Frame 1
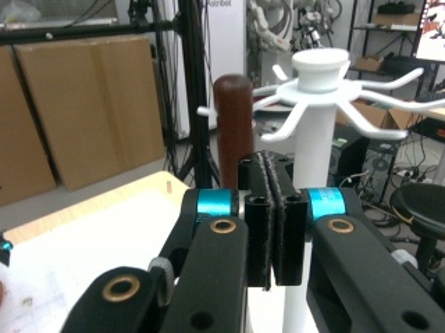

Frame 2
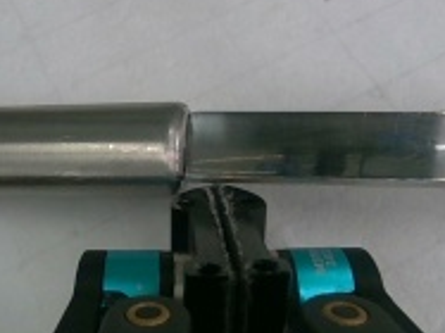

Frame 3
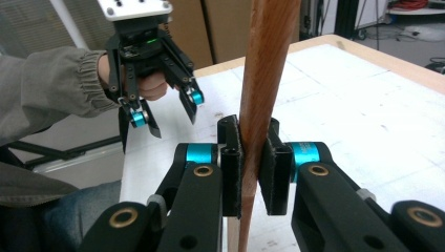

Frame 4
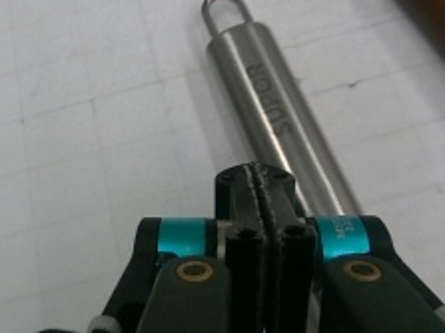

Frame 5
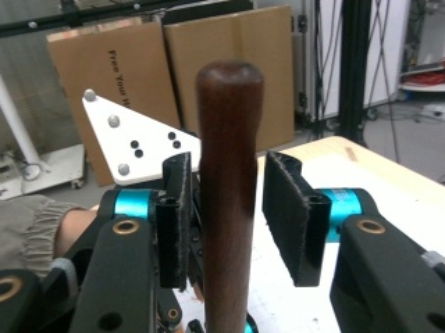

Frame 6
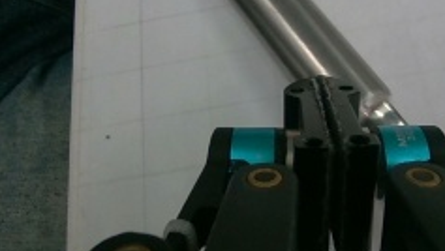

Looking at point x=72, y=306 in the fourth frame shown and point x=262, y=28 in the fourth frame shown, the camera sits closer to point x=72, y=306 in the fourth frame shown.
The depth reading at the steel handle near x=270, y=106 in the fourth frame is thirteen centimetres.
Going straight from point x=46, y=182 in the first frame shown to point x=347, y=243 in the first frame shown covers two hundred thirty centimetres.
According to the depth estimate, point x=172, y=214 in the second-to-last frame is seven centimetres from the camera.
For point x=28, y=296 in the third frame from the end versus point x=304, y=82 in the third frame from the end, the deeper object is point x=304, y=82 in the third frame from the end.
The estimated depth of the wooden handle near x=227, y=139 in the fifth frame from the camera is nine centimetres.
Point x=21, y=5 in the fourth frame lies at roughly sixteen centimetres from the camera.
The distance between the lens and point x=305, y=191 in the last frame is eight centimetres.
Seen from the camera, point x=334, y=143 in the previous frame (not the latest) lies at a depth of seventy-two centimetres.
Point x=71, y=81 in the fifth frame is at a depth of one hundred sixty-four centimetres.
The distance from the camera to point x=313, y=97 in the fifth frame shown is two hundred fifteen centimetres.
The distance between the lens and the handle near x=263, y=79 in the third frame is seven centimetres.
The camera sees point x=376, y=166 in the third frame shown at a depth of twenty-seven centimetres.
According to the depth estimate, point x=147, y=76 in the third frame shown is thirty centimetres from the camera.
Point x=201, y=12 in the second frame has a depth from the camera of fourteen centimetres.
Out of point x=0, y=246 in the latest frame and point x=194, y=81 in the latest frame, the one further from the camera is point x=0, y=246 in the latest frame.
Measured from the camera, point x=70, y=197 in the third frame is forty centimetres away.
